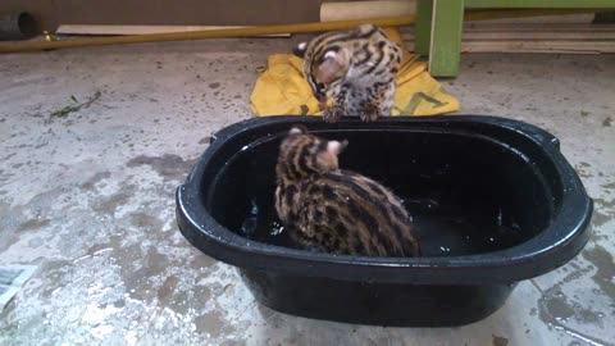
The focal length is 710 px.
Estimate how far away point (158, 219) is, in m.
1.268
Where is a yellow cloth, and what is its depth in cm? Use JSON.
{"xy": [301, 100], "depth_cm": 161.3}
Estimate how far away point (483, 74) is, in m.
1.714
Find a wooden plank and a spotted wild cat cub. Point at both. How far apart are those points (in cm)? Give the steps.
Wooden plank: pixel (140, 30), depth ≈ 207.4 cm
Spotted wild cat cub: pixel (337, 203), depth ≈ 104.1 cm
Offset in the image plane ≈ 70.9 cm
Depth offset = 207.4 − 104.1 = 103.3 cm
Total distance = √(offset in the image plane² + depth offset²) = √(70.9² + 103.3²) = 125.3 cm
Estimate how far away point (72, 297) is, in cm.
112.4
